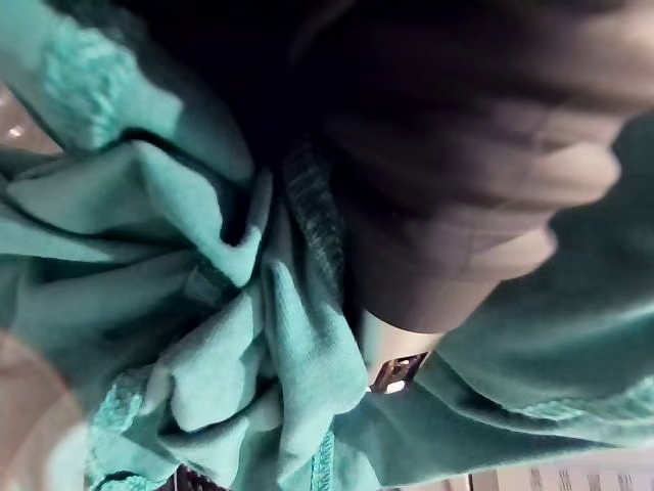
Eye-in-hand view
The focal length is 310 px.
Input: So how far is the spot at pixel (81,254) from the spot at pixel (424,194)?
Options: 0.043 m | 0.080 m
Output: 0.080 m
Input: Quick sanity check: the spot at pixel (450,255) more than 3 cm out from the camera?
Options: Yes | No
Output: Yes
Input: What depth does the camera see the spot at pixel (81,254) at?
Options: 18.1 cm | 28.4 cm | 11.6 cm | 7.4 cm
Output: 7.4 cm
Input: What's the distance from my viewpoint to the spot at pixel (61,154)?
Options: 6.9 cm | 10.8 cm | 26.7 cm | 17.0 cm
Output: 6.9 cm
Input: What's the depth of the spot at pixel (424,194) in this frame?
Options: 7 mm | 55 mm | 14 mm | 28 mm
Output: 55 mm
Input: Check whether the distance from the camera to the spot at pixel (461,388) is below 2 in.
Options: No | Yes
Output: No
